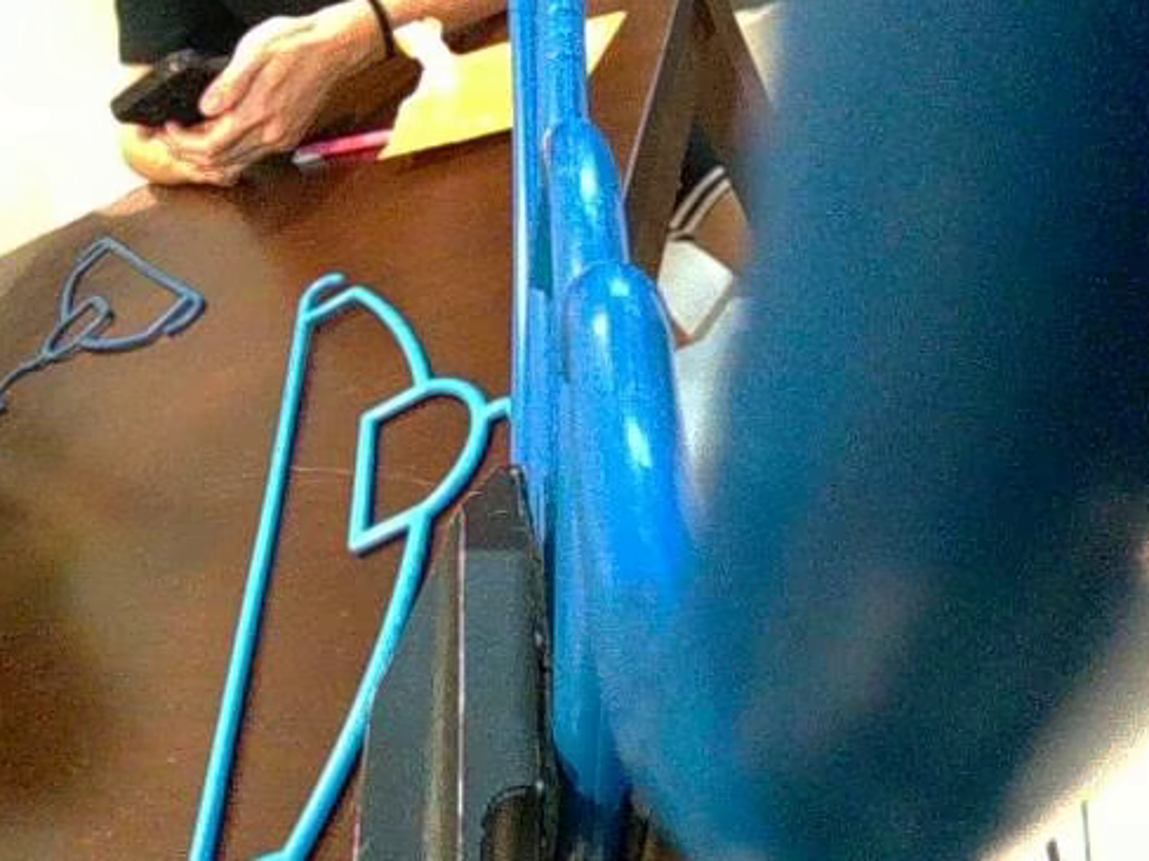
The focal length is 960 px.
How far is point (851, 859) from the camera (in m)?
0.066
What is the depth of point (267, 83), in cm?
67.2
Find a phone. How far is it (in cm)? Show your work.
Pixel: (168, 95)
Opposite edges: (170, 55), (170, 121)
Size in pixels = 121 - 55 = 66 px
Physical size ≈ 4.6 cm
Depth = focal length × physical size / size in pixels = 960 × 4.6 / 66 = 66.9 cm
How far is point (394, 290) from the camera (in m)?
0.485
